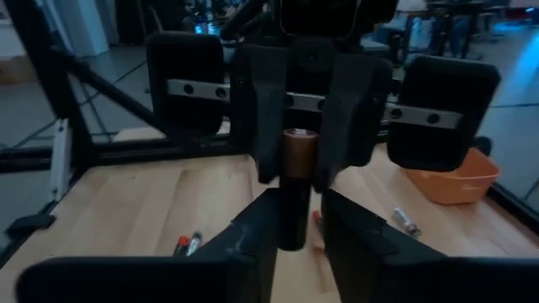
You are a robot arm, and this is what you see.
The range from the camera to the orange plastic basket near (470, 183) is 0.402 m.
